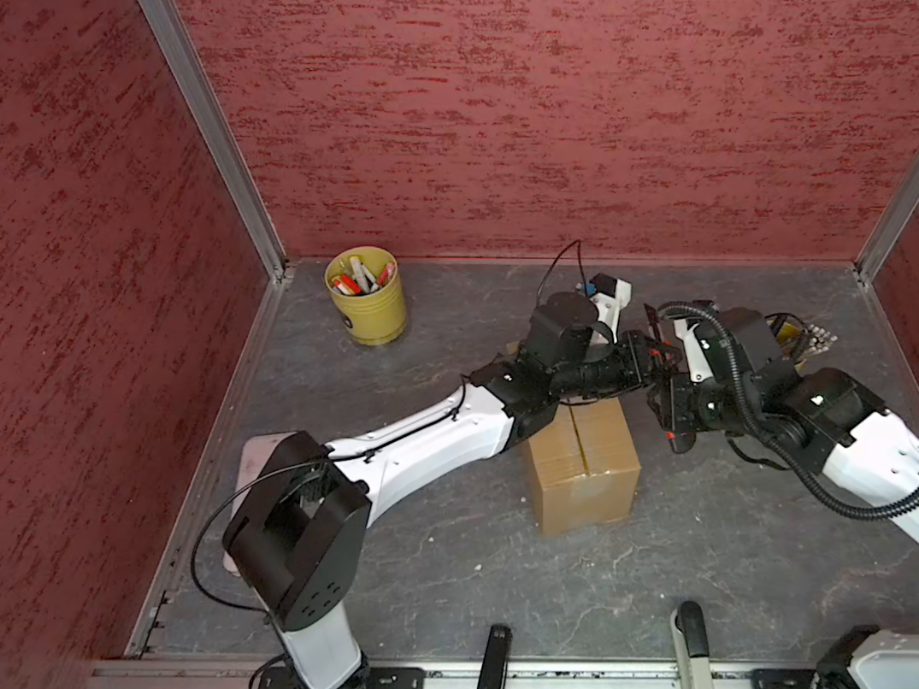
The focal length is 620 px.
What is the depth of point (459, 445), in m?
0.559
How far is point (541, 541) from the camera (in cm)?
88.6
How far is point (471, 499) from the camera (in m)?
0.927
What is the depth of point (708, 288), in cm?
120.4
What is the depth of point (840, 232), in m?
1.213
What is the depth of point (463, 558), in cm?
87.2
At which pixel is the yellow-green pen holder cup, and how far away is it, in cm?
(374, 313), 100.2 cm
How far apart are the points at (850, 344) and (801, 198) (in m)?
0.281
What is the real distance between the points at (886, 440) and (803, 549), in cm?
46.0
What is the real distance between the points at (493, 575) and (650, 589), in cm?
21.7
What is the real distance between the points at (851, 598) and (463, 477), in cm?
56.8
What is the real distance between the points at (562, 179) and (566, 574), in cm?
65.4
